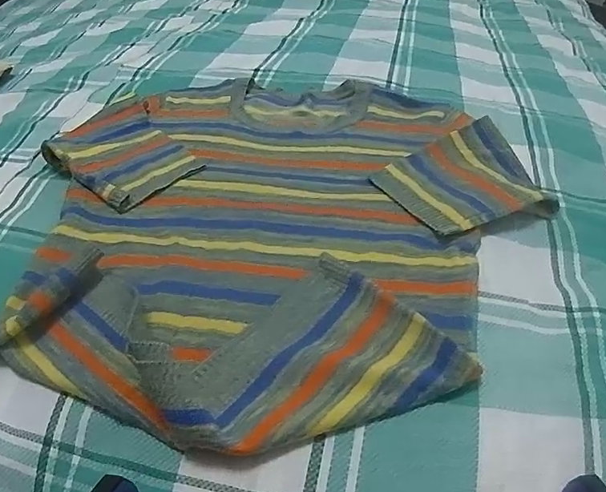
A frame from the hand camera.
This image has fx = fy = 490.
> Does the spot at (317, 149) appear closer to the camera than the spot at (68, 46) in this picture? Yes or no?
yes
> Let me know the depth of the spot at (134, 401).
271 mm or so.
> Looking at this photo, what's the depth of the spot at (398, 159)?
About 455 mm from the camera.
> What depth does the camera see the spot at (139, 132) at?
The camera is 508 mm from the spot at (139, 132).
